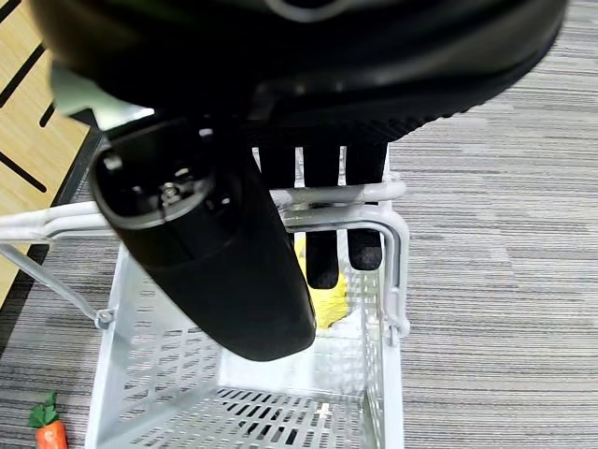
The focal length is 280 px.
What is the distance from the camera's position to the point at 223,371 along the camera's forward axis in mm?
439

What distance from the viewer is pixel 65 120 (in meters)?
0.73

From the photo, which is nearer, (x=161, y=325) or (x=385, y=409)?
(x=385, y=409)

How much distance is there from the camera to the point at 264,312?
0.299 feet

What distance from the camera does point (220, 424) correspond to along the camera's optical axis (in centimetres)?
30.6

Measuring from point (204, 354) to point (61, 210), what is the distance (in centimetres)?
29.6

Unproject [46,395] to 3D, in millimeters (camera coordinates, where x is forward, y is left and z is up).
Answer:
(555, 509, -327)

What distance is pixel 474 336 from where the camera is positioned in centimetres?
61.4

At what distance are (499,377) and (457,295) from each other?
178mm

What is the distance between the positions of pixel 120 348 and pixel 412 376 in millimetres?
542

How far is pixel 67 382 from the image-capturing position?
0.57 meters

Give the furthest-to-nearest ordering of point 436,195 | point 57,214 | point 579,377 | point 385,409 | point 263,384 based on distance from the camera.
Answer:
point 436,195
point 579,377
point 263,384
point 385,409
point 57,214

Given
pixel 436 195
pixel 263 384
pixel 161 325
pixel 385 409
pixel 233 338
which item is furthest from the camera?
pixel 436 195

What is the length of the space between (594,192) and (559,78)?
539 millimetres

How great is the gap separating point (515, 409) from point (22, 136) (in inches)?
46.78

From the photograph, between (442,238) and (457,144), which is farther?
(457,144)

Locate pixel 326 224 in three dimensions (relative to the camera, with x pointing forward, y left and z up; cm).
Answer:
(11.9, -1.2, 0.3)

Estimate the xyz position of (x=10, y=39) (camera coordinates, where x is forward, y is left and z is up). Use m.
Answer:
(0.575, 0.614, 0.412)

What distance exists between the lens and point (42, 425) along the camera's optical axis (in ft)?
1.72

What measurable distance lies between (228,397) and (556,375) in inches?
26.12

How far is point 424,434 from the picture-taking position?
0.53 m

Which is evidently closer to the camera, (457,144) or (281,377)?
(281,377)

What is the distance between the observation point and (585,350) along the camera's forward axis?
1.954 ft
